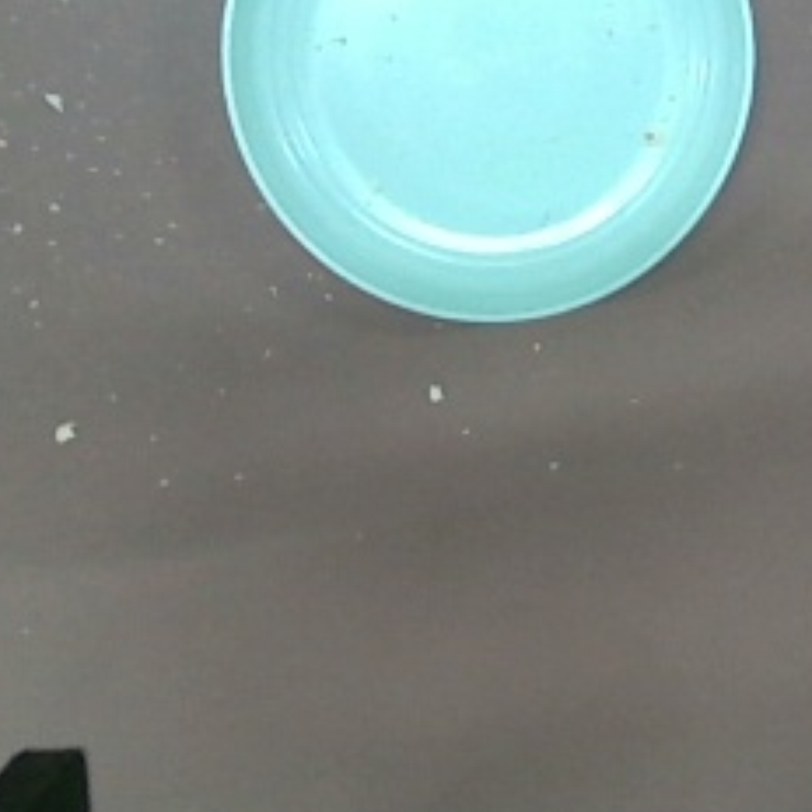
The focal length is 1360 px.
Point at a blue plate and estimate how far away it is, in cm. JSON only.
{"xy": [488, 47], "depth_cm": 52.3}
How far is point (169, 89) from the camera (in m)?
0.524
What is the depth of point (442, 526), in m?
0.565
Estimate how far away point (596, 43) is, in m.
0.525
